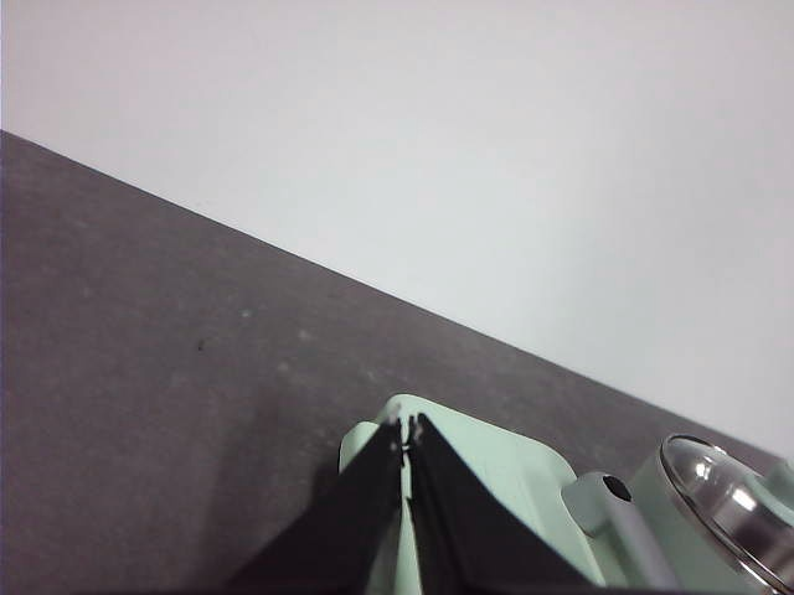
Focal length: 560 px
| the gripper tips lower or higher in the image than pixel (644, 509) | higher |
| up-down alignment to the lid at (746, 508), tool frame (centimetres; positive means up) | -20 |
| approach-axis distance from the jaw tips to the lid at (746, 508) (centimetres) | 20 |
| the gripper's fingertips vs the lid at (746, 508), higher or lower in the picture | higher |
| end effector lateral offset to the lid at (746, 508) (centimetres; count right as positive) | +24 |
